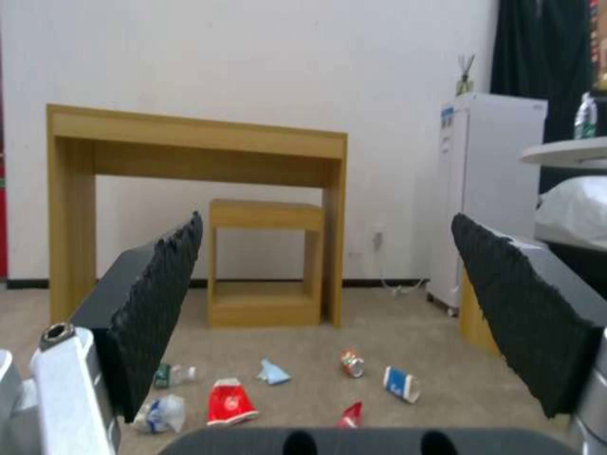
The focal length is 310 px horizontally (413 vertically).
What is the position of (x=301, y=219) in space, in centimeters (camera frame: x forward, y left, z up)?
(157.1, 0.4, 3.6)

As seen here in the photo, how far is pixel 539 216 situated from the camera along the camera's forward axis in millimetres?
2392

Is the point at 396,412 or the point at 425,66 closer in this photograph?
the point at 396,412

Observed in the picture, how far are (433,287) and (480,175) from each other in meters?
0.617

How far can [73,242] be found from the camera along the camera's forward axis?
1464 mm

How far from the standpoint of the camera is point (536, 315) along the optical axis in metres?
0.086

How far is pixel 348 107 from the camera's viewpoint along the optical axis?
7.164ft

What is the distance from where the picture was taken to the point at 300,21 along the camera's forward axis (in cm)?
206.2

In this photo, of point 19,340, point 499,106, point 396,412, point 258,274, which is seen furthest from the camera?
point 258,274

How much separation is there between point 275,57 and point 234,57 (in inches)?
10.94

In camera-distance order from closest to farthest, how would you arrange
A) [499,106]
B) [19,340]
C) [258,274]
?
[19,340], [499,106], [258,274]

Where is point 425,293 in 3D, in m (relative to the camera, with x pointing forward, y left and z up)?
(2.268, -0.921, -0.364)

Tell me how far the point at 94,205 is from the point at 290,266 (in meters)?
1.210

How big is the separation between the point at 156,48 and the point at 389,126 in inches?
64.49

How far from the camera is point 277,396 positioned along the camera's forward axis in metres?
1.061

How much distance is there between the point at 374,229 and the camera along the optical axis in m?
2.294

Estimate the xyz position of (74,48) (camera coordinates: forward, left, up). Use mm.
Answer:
(1812, 1373, 820)

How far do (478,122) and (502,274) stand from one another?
1958 millimetres

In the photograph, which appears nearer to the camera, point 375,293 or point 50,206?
point 50,206

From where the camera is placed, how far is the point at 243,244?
2.082 m

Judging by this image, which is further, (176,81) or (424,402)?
(176,81)

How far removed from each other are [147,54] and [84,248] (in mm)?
973

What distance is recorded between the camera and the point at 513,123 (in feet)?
5.777
